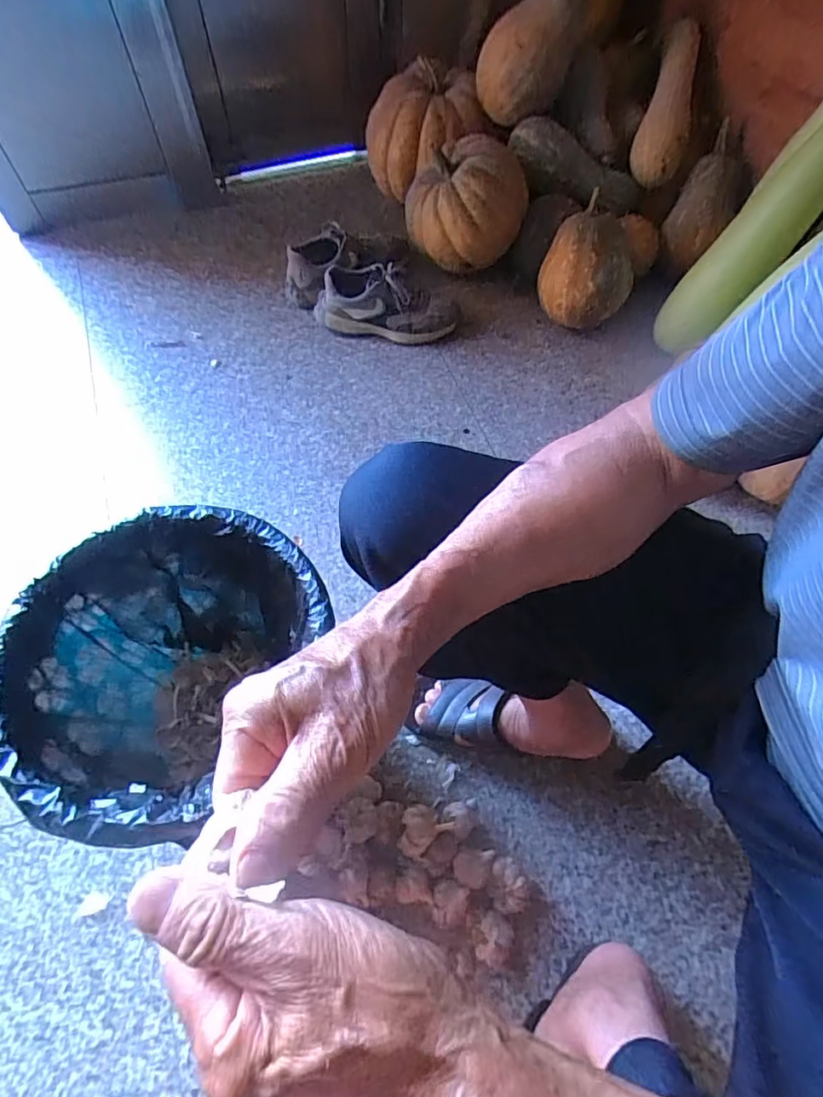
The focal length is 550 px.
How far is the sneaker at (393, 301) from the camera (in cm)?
97.7
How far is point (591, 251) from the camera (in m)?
0.867
